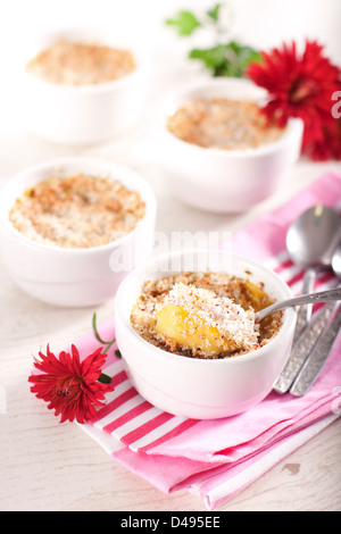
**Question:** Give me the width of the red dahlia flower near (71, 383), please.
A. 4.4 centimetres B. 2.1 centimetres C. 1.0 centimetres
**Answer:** A

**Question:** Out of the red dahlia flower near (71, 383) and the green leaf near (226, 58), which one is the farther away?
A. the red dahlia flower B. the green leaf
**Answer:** B

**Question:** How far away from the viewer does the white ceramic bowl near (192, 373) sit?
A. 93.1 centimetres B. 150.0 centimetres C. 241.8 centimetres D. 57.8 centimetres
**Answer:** D

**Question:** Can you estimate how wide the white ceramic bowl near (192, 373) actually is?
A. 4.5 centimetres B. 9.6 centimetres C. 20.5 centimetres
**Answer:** B

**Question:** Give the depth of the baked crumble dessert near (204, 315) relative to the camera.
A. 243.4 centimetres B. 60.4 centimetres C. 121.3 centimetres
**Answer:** B

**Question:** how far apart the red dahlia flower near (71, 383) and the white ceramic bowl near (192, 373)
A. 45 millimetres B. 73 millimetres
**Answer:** B

